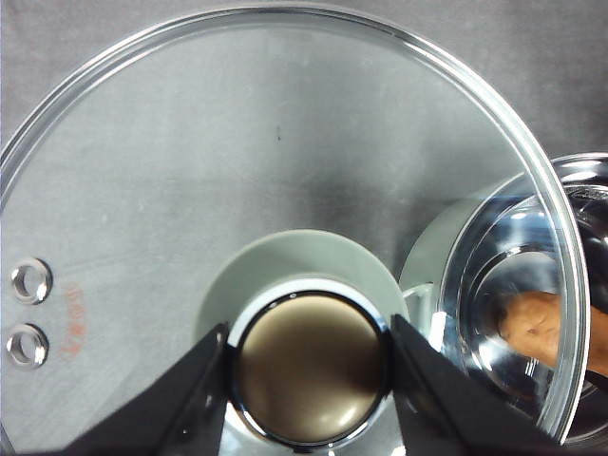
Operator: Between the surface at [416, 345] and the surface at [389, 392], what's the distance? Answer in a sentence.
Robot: Going straight from the surface at [416, 345] to the surface at [389, 392] covers 1.9 cm.
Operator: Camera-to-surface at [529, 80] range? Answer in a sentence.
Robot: By my estimate, the surface at [529, 80] is 46.6 cm from the camera.
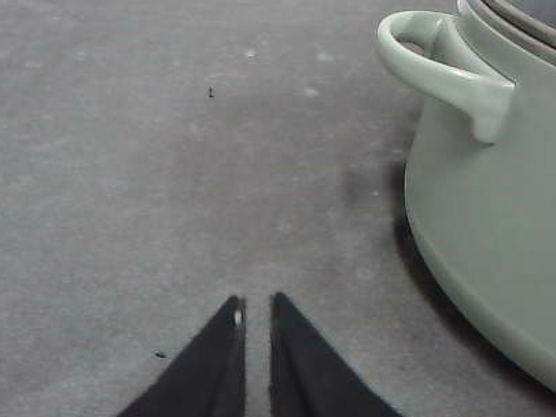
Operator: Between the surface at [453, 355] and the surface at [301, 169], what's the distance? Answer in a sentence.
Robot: Going straight from the surface at [453, 355] to the surface at [301, 169] covers 15.6 cm.
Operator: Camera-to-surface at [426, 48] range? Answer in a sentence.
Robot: By my estimate, the surface at [426, 48] is 27.9 cm from the camera.
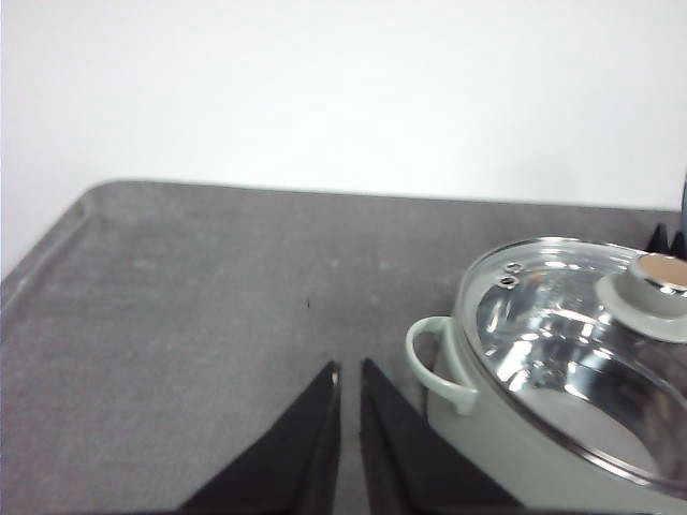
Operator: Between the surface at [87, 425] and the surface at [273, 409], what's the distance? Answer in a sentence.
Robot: Going straight from the surface at [87, 425] to the surface at [273, 409] covers 15.4 cm.
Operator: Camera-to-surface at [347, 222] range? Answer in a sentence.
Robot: By my estimate, the surface at [347, 222] is 73.1 cm from the camera.
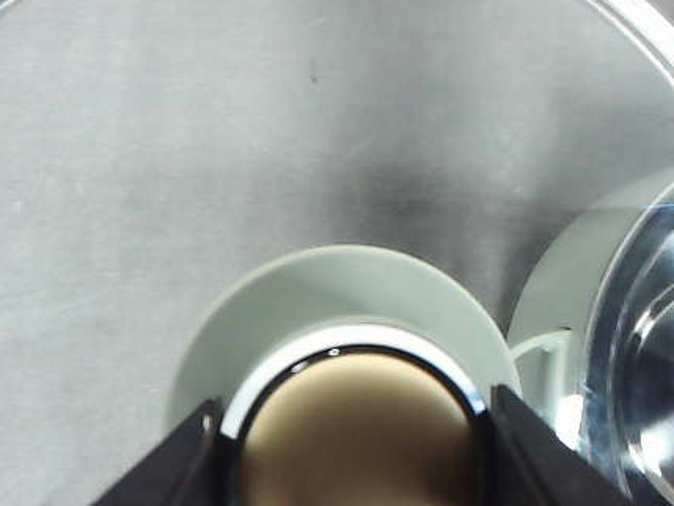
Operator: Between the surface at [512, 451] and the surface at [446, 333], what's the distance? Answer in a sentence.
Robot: Going straight from the surface at [512, 451] to the surface at [446, 333] covers 3.6 cm.
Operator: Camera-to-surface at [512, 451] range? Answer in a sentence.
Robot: By my estimate, the surface at [512, 451] is 10.3 cm from the camera.
